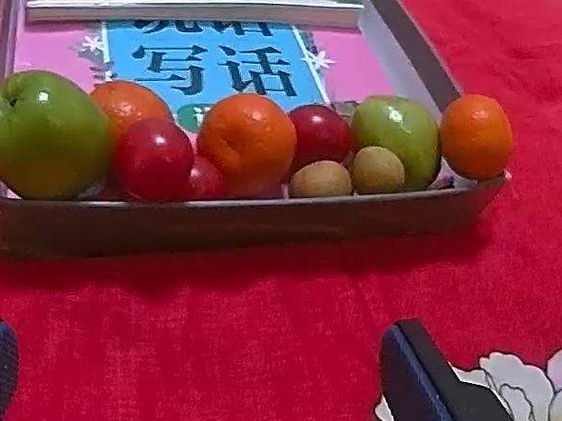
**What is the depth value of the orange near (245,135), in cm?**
22.5

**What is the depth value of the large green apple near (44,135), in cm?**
18.2

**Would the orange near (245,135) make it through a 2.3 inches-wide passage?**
Yes

